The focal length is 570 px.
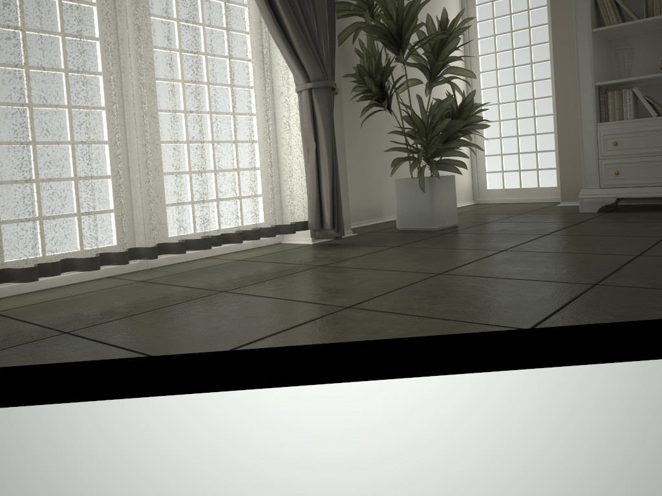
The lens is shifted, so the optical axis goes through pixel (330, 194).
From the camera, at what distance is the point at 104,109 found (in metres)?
2.46

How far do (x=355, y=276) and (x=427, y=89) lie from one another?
97.1 inches

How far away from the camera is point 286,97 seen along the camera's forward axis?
129 inches

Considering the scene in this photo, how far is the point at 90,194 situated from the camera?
2355 millimetres

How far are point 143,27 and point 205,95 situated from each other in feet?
1.43

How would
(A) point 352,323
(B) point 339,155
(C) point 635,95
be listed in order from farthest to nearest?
1. (C) point 635,95
2. (B) point 339,155
3. (A) point 352,323

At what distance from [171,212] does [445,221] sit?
1.93 meters

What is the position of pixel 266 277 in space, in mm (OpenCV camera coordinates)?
(-278, 360, 2464)

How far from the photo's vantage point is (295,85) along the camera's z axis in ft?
11.0

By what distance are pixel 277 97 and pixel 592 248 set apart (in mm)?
1826

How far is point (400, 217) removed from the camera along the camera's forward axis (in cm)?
395

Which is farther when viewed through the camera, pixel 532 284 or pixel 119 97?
pixel 119 97

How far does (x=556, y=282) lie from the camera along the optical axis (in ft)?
6.43

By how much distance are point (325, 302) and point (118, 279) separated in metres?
1.26

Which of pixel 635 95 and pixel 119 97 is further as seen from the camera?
pixel 635 95

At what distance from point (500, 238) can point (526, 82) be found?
2841mm

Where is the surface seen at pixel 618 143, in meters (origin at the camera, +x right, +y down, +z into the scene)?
(2.06, -0.37, 4.09)

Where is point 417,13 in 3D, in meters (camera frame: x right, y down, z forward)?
(0.55, -1.16, 3.65)

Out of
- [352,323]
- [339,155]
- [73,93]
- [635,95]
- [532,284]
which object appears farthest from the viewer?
[635,95]

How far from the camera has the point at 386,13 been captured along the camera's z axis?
3.53 metres

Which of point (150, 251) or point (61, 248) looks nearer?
point (61, 248)

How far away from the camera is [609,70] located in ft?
14.8

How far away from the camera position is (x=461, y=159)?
5.73 meters
